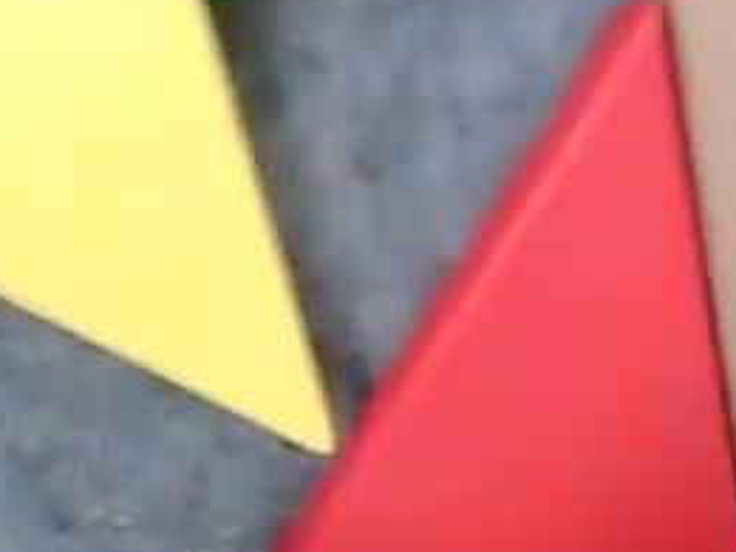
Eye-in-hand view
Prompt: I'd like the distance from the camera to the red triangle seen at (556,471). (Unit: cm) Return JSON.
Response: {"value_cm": 12.1}

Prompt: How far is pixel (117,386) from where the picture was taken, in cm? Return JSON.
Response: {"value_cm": 12.3}

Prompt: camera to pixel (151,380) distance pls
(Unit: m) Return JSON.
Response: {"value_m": 0.123}

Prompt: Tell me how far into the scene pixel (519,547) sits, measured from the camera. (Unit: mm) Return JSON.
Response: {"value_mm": 123}

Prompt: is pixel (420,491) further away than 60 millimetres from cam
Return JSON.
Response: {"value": true}

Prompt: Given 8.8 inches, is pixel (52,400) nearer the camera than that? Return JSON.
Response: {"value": true}

